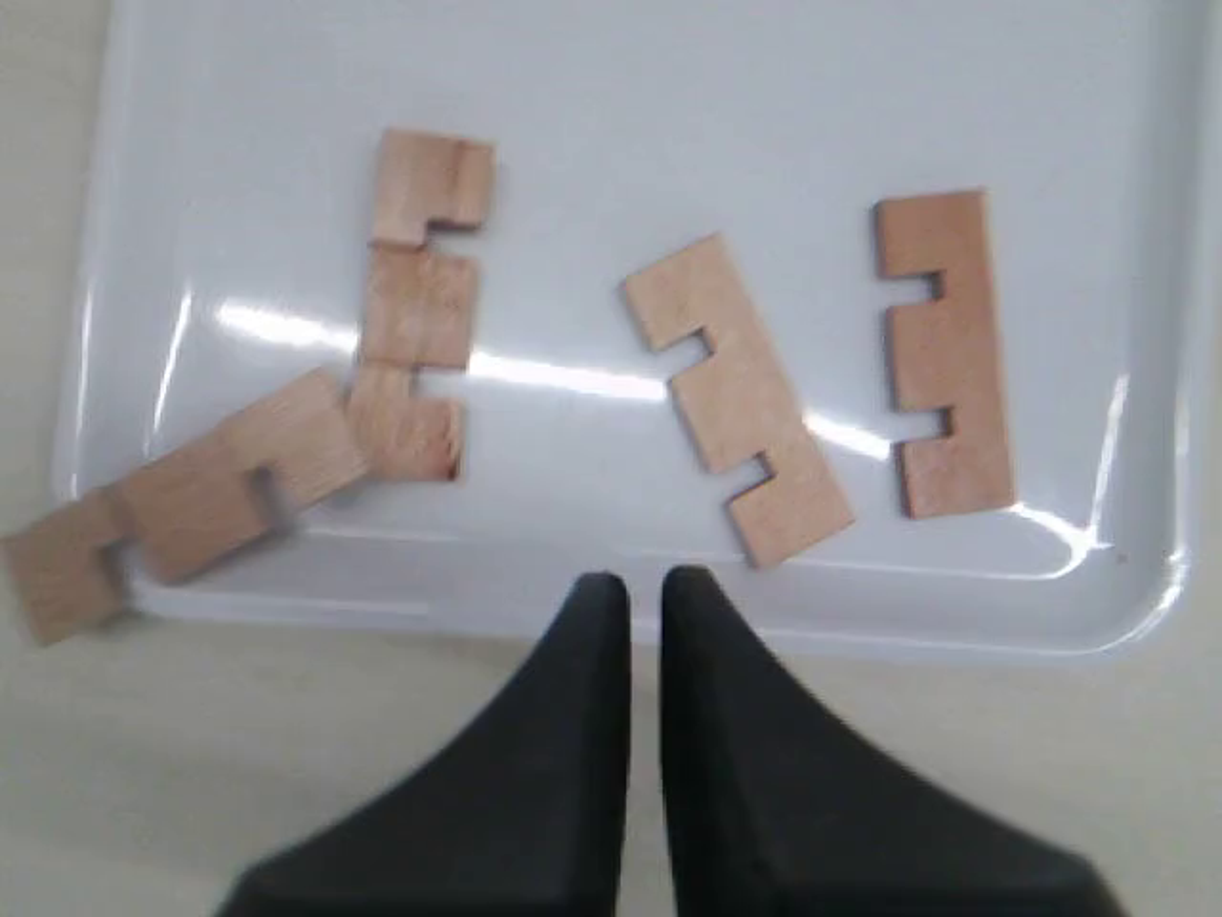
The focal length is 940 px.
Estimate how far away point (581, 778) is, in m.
0.069
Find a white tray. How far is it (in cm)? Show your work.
Pixel: (652, 125)
Endpoints: (77, 327), (1209, 327)
Span in the image = 1209 - 77 = 1132 px
Actual span ≈ 26.6 cm
Distance from the camera = focal length · actual span / span in the image = 940 · 26.6 / 1132 = 22.1 cm
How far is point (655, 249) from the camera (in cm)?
22.9
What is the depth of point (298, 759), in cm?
21.8
